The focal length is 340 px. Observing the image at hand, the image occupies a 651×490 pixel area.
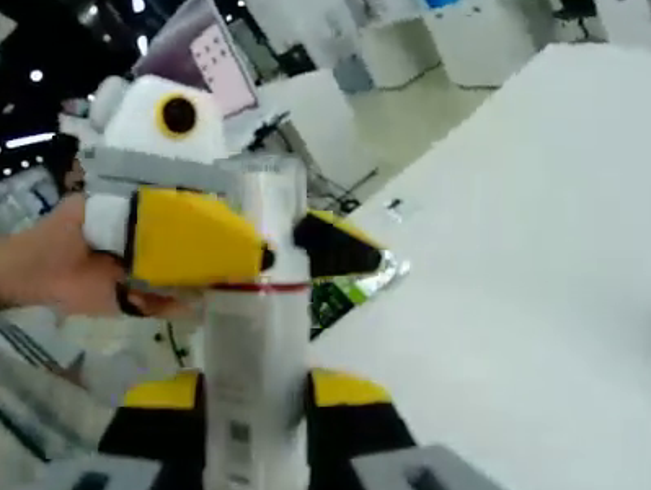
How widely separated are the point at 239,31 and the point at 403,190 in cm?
532.9

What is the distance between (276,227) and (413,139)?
245.9cm

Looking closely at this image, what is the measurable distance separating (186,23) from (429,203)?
48.5cm

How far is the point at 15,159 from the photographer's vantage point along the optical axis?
343.5 cm

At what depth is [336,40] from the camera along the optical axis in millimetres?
3707

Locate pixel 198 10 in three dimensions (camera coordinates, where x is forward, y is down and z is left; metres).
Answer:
(0.421, -0.373, 0.185)

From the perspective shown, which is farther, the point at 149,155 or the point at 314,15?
the point at 314,15

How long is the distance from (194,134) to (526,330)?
0.991 ft

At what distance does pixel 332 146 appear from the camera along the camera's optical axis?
2.024 metres

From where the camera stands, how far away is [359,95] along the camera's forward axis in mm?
3923

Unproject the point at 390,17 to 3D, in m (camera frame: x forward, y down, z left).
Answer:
(2.760, -2.164, -0.750)

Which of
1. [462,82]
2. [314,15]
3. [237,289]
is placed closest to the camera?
[237,289]

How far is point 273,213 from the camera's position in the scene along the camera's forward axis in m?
0.108

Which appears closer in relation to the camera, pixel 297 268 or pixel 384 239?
pixel 297 268

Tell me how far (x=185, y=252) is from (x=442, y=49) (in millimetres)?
3040

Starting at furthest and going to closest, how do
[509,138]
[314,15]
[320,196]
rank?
1. [314,15]
2. [320,196]
3. [509,138]

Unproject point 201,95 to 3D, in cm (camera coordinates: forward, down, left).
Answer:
(17.1, -8.5, 6.8)

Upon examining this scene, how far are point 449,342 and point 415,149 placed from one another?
2.139 meters

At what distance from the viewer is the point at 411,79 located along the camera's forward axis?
340.4cm

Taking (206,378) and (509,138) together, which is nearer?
(206,378)

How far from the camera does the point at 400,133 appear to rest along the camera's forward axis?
8.373 feet

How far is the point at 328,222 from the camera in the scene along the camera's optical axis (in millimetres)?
127

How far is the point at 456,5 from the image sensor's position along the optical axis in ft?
6.675
